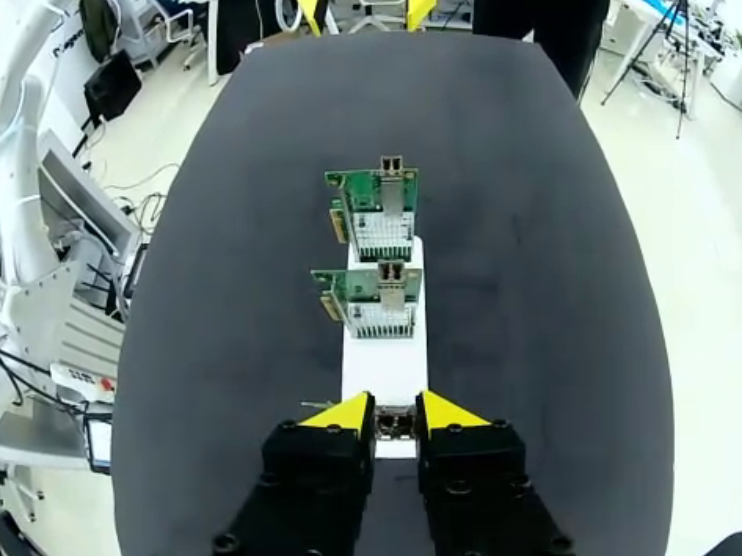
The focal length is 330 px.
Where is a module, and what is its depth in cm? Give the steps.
Position in the image: (374, 208)
Opposite edges: (330, 211), (416, 207)
Size in pixels = √((416 − 330)² + (211 − 207)²) = 86 px
Real size ≈ 6.7 cm
Depth = focal length × real size / size in pixels = 330 × 6.7 / 86 = 25.7 cm
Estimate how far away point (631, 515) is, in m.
0.221
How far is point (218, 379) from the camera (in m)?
0.298
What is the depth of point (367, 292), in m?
0.203
